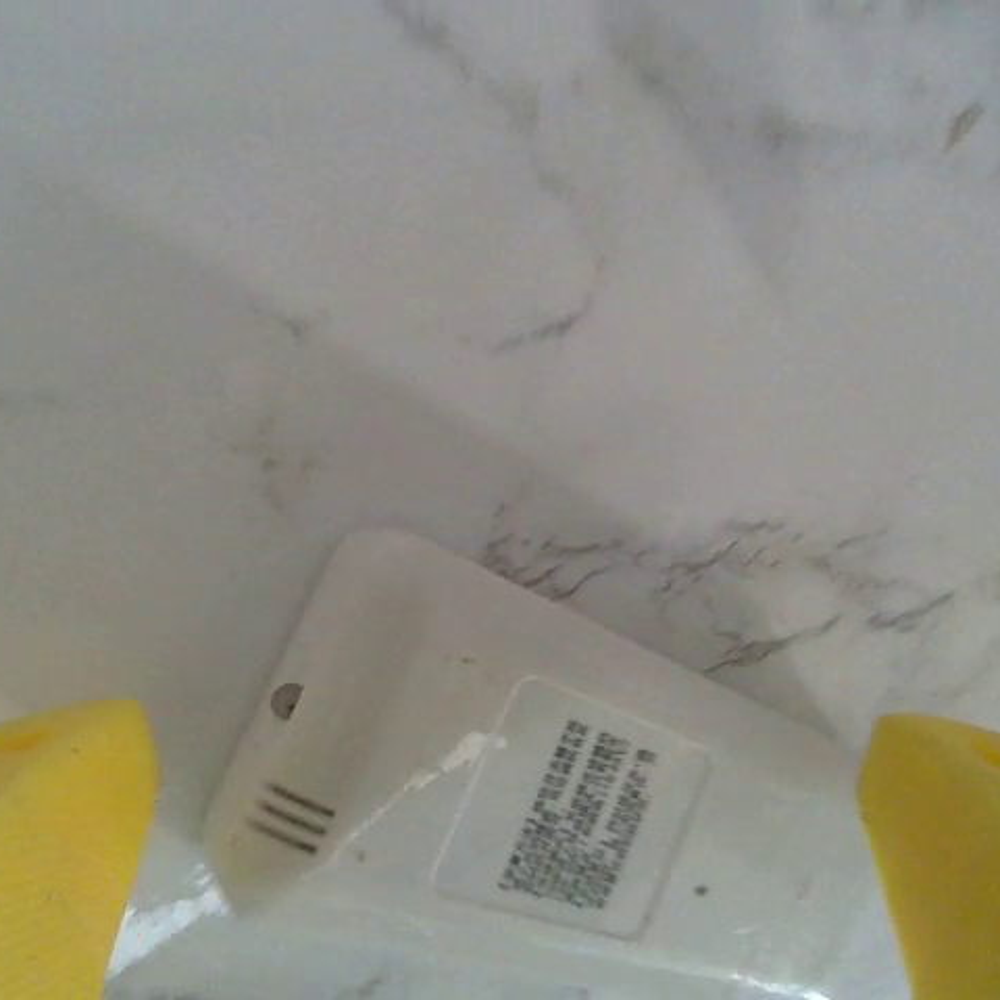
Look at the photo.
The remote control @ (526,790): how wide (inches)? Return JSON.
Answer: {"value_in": 2.0}
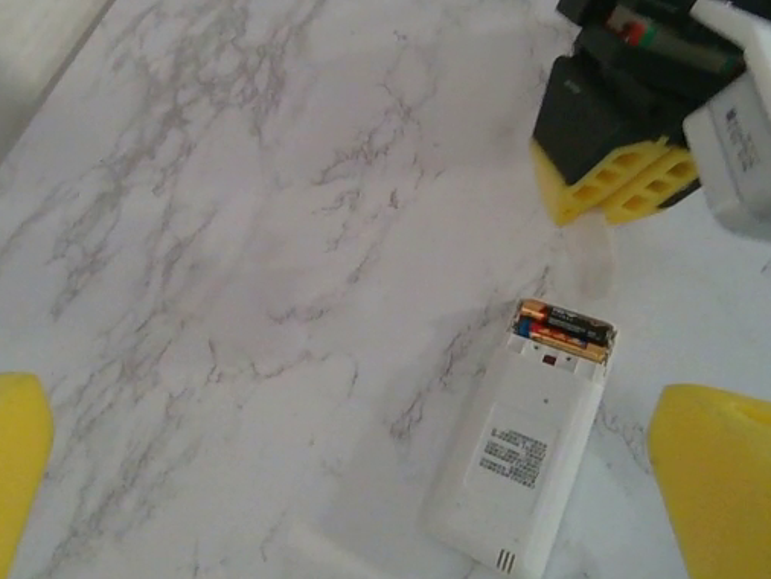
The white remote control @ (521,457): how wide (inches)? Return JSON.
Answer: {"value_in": 2.2}
